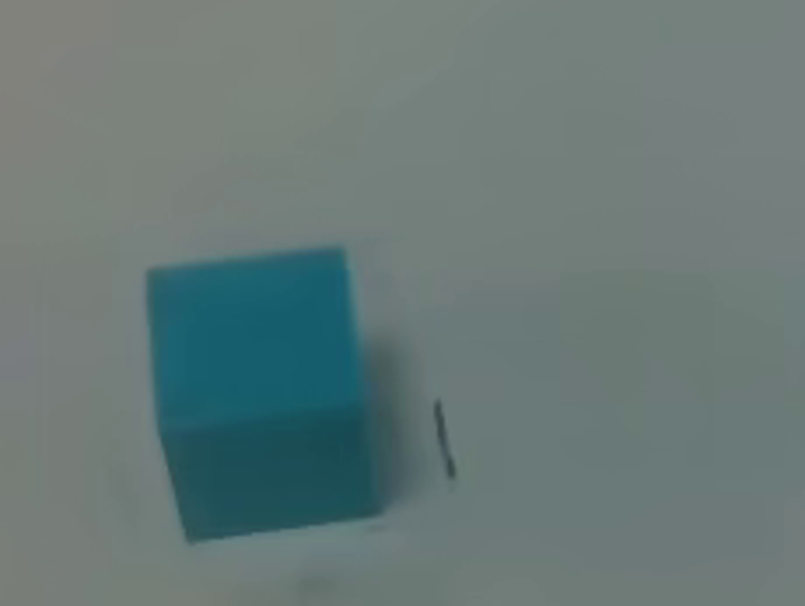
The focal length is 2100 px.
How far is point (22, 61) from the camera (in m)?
0.515
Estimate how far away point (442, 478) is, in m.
0.441
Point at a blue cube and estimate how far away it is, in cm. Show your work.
Location: (253, 334)
Edges: (245, 261), (277, 525)
Apparent span = √((277 - 245)² + (525 - 261)²) = 266 px
Actual span ≈ 5.3 cm
Distance = focal length · actual span / apparent span = 2100 · 5.3 / 266 = 41.8 cm
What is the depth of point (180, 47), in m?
0.518
